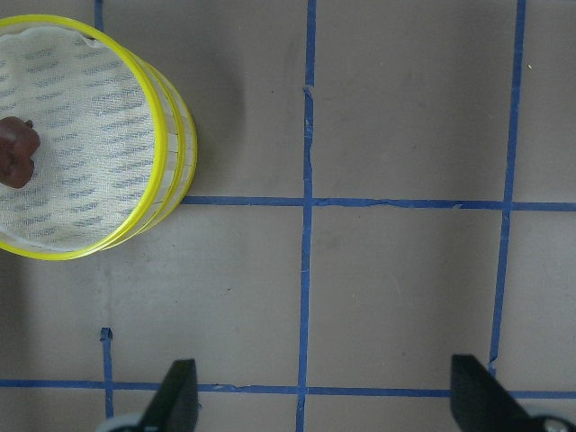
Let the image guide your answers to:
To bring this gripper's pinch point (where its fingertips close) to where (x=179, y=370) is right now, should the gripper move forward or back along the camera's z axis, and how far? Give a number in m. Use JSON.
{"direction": "back", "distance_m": 0.024}

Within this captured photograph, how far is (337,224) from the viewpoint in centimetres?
50.3

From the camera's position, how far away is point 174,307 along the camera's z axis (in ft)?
1.703

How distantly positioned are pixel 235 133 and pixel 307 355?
287mm

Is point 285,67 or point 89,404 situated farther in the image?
point 89,404

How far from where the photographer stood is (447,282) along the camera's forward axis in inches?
20.09

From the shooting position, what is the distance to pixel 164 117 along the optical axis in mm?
379

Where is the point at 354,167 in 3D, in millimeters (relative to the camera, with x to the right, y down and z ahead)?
(76, -57, 494)

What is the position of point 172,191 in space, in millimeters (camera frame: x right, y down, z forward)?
(-120, -25, 428)

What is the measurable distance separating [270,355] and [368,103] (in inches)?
12.99

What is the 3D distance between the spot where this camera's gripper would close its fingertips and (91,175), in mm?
342

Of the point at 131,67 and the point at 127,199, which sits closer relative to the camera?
the point at 131,67

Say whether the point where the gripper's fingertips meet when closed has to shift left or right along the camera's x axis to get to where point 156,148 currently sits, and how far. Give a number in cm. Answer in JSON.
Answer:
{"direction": "left", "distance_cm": 13.0}

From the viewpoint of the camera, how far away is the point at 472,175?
49.3cm

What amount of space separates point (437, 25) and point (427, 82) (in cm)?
6.3

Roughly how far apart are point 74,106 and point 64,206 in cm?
9.9

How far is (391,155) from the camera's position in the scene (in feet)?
1.614

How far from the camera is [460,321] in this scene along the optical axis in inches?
20.32

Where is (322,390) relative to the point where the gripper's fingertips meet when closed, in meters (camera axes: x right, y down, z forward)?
(0.030, 0.163, 0.370)

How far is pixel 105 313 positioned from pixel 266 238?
0.223m

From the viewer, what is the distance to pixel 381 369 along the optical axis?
1.723 feet

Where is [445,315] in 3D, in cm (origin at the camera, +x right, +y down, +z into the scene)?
(19.1, 12.2, 51.6)

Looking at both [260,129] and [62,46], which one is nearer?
[62,46]

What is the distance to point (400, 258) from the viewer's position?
508 millimetres

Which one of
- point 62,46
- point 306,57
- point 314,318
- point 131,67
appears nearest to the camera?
point 131,67

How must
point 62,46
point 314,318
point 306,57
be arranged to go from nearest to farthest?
point 62,46 → point 306,57 → point 314,318

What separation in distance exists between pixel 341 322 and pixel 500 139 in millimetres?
288
